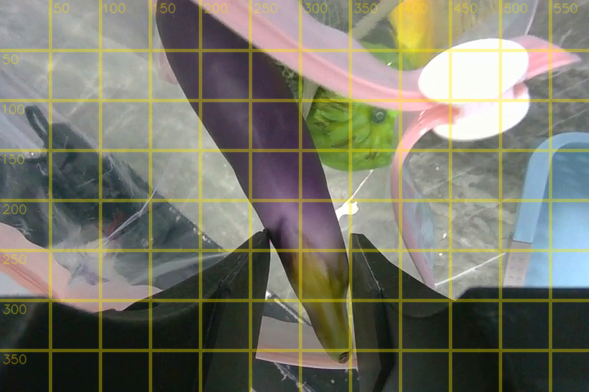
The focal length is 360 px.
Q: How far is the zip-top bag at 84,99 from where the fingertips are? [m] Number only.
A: 0.397
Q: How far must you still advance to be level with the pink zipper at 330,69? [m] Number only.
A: 0.010
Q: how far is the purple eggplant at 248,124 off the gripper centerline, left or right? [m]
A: 0.023 to the left
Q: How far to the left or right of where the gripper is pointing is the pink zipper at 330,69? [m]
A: 0.007 to the right
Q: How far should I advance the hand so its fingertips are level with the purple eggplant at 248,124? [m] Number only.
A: 0.024
